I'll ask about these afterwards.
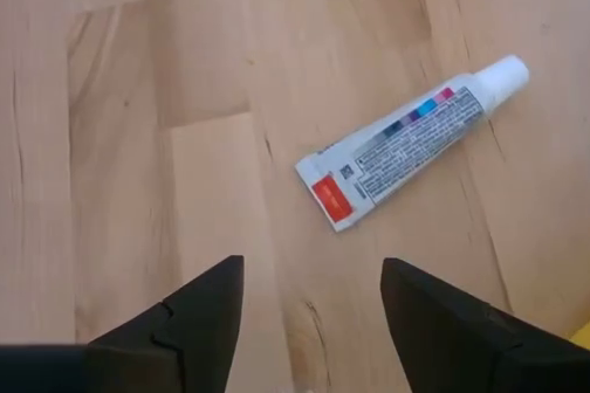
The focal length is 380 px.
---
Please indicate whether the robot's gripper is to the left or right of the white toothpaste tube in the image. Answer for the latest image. left
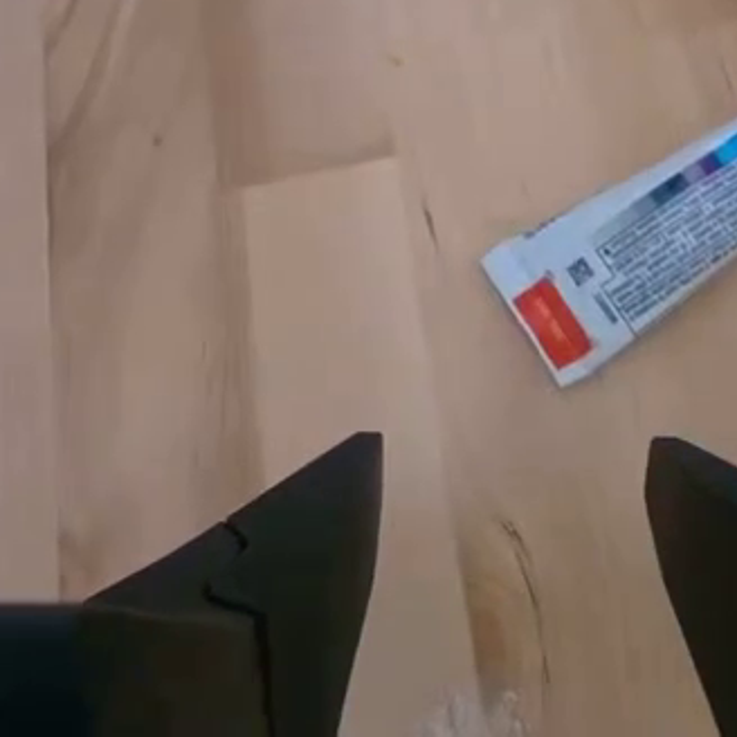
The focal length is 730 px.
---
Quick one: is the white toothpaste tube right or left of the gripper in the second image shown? right
